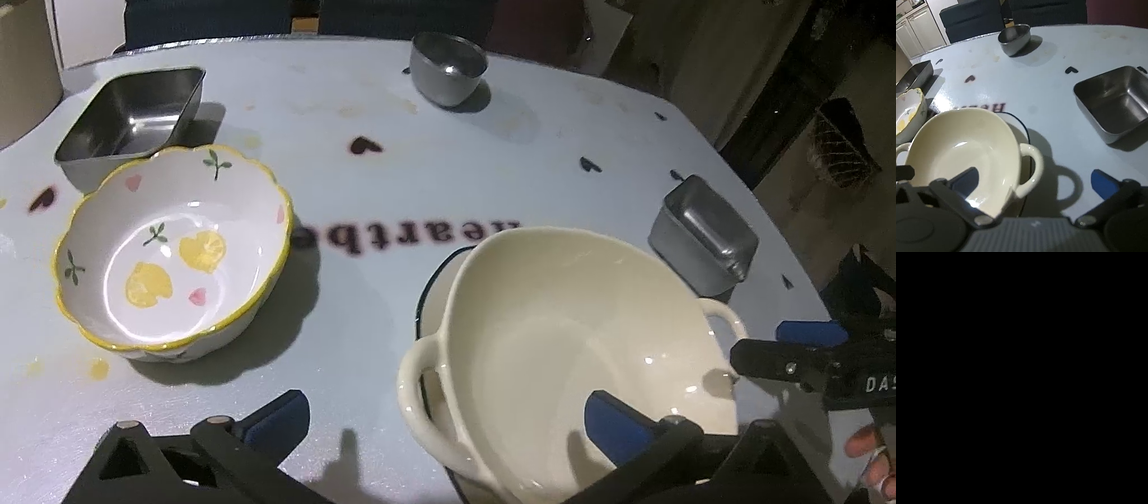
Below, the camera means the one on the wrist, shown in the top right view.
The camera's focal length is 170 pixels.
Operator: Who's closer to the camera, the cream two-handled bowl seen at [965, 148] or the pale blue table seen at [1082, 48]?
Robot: Closer: the cream two-handled bowl
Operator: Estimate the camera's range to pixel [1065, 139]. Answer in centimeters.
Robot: About 24.7 cm from the camera.
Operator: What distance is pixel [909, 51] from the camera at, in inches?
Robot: Around 88.9 in.
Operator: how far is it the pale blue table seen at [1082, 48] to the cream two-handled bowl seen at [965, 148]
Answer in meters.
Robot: roughly 0.347 m
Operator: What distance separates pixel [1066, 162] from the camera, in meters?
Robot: Approximately 0.227 m.
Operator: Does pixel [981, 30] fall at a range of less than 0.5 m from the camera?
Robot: no
